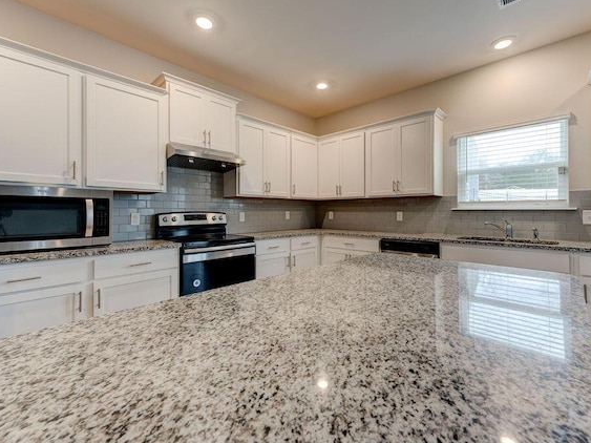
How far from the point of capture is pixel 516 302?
2.79 ft

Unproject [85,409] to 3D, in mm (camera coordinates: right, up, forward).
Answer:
(-293, -263, 406)

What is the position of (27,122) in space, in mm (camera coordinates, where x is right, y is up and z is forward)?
(-1772, 658, 1935)

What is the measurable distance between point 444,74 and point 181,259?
3.35 metres

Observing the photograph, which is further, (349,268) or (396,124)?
(396,124)

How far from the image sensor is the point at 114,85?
7.58ft

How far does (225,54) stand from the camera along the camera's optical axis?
2.84m

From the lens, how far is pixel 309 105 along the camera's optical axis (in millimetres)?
4177

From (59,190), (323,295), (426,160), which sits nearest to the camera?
(323,295)

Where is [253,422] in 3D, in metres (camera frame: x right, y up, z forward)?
(-0.06, -0.27, 0.38)

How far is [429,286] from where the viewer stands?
1037mm

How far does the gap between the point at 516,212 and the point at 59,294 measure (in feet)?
12.6

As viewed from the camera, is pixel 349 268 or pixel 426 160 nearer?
pixel 349 268

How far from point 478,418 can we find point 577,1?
124 inches

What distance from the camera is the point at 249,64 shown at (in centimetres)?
304

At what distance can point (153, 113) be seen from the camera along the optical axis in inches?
99.7

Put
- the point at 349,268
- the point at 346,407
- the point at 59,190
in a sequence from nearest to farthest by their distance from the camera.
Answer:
the point at 346,407
the point at 349,268
the point at 59,190

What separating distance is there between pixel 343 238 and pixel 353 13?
228 cm

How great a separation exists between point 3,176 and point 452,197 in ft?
12.7

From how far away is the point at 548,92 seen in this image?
8.72 feet

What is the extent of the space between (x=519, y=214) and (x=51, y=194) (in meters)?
3.95

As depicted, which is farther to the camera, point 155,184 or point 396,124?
point 396,124

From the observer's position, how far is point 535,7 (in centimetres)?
217
